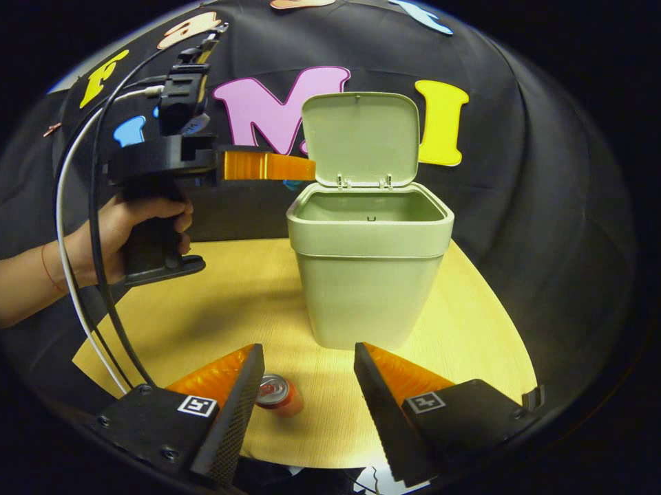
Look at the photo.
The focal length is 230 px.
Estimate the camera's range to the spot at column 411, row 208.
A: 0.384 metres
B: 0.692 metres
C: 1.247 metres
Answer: A: 0.384 metres
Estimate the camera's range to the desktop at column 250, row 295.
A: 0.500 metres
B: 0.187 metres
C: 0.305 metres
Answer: A: 0.500 metres
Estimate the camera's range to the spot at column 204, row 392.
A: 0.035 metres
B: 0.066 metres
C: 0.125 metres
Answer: B: 0.066 metres
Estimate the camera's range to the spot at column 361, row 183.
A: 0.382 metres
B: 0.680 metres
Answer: A: 0.382 metres
